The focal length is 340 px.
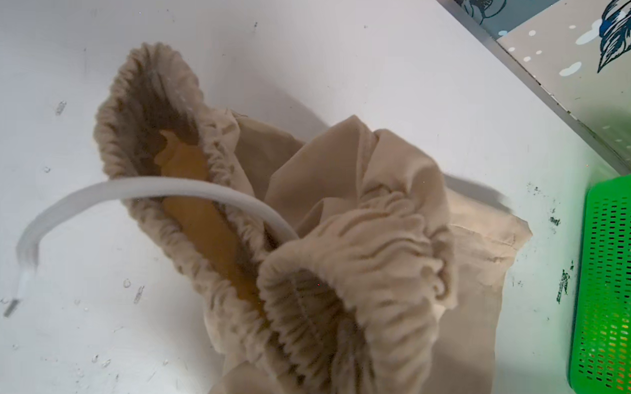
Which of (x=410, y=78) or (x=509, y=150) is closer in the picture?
(x=410, y=78)

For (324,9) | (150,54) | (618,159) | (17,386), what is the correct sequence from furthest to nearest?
(618,159), (324,9), (17,386), (150,54)

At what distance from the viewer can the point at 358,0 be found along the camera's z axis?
0.33 m

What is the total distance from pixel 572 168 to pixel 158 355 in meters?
0.59

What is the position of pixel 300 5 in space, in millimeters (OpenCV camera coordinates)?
(-13, -158, 303)

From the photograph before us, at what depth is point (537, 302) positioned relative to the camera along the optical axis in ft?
1.50

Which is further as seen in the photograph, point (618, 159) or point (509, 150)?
point (618, 159)

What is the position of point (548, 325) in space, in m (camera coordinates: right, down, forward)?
(0.330, 0.170, 0.468)

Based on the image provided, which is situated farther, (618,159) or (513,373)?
(618,159)

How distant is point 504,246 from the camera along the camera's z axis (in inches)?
16.18

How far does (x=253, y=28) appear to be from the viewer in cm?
28.3

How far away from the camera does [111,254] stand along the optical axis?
231 mm

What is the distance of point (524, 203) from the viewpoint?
1.474 feet

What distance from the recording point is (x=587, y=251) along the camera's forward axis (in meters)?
0.50

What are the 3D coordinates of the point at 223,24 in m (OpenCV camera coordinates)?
(-0.072, -0.127, 0.271)

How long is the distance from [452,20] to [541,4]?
11.2 centimetres

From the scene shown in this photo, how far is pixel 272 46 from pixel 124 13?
0.11 meters

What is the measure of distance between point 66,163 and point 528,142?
0.51m

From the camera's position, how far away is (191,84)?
9.9 cm

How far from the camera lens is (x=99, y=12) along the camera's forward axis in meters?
0.23

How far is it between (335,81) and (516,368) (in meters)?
0.41

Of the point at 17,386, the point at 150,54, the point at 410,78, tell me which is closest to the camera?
the point at 150,54

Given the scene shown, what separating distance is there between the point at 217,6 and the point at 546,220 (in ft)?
1.59
